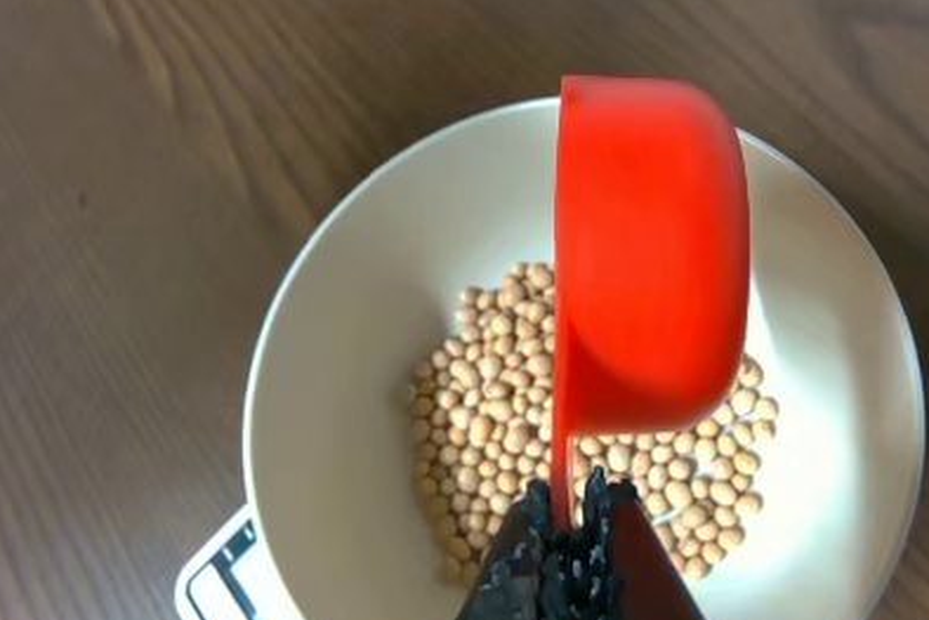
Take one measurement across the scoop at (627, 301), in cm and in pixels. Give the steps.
Real size: about 2.4 cm
Edges: (556, 301), (745, 303)
Size in the image = sqrt((745 - 556)^2 + (303 - 301)^2) = 189 px
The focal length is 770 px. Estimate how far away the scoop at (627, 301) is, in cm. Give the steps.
Distance = focal length * real size / size in the image = 770 * 2.4 / 189 = 9.8 cm
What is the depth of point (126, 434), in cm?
31.4
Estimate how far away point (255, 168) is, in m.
0.356
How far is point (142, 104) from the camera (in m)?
0.381
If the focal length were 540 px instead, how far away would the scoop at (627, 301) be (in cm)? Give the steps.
Distance = focal length * real size / size in the image = 540 * 2.4 / 189 = 6.9 cm
